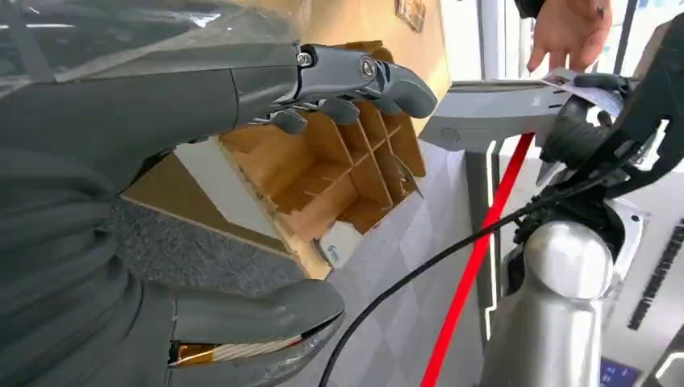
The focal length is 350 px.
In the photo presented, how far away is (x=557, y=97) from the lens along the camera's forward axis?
1216mm

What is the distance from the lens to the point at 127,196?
35.05 inches

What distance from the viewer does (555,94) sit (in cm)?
123.1
